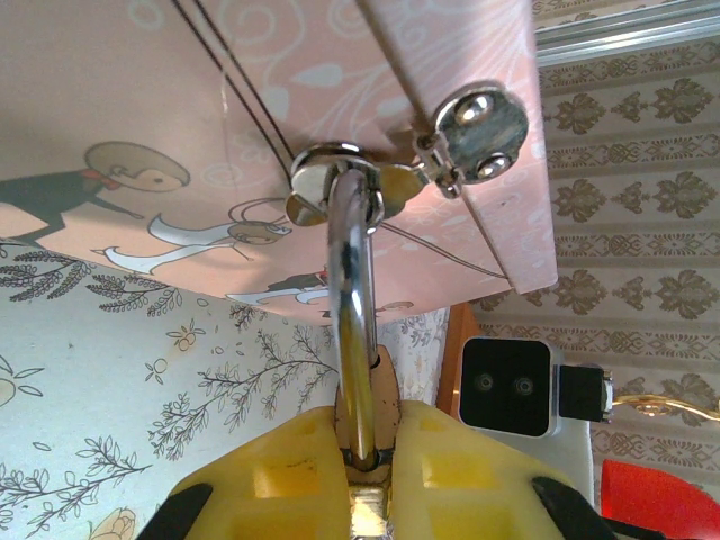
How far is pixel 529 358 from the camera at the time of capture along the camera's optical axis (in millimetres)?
194

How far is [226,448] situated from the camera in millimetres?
195

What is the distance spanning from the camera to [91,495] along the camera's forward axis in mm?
139

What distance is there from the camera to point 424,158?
0.235 ft

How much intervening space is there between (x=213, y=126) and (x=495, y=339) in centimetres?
16.8

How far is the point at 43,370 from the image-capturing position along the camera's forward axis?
126 mm

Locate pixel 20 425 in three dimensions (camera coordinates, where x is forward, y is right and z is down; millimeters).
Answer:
(121, -96, 43)

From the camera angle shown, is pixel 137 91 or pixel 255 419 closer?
pixel 137 91

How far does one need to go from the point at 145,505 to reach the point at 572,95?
772 millimetres

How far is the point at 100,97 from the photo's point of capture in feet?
0.209

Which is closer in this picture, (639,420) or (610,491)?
(610,491)

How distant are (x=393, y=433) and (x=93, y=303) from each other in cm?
11.2

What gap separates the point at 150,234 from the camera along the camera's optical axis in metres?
0.111

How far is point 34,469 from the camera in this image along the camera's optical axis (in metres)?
0.124

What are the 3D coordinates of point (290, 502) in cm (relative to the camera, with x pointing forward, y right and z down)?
(6.0, -1.0, 3.2)

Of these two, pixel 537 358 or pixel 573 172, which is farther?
pixel 573 172

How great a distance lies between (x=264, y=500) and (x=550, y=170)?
2.400 ft
